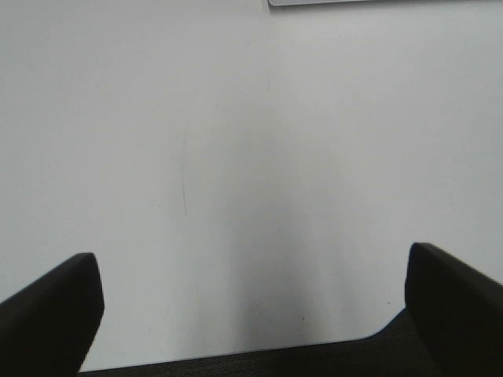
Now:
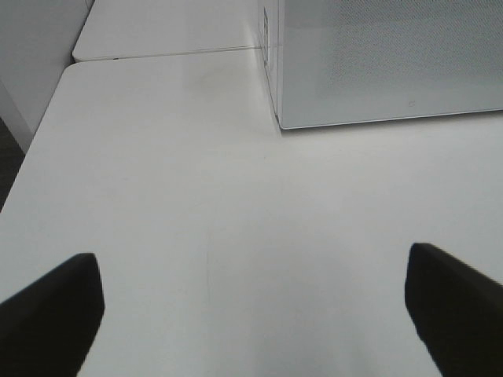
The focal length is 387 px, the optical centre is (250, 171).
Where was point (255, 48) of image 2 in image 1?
out of view
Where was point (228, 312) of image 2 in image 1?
[203, 241]
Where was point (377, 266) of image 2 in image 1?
[368, 189]
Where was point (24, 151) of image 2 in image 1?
out of view
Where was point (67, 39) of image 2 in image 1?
out of view
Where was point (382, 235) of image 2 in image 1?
[376, 152]
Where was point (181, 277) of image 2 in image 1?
[149, 200]
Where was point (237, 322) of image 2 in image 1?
[214, 251]
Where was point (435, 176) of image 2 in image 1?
[442, 80]
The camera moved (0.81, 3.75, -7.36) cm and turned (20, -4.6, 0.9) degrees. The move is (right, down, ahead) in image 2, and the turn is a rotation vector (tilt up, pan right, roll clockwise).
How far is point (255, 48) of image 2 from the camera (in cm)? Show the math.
In image 1: out of view, so can't triangulate
Depth ≈ 68.9 cm
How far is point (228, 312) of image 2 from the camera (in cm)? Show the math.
In image 1: (203, 241)
Lens distortion: small
Corrected for the turn = (203, 241) rotated by (-20, 4.6, -0.9) degrees = (233, 396)
Parallax in y = 396 - 312 = 84 px
Pixels from centre = 396 - 171 = 225 px
Depth = (focal length · move down - pixels from centre · move ahead) / parallax = (387 · 3.75 - 225 · (-7.36)) / 84 = (1451.25 - (-1656)) / 84 = 3107.25 / 84 = 37.0 cm
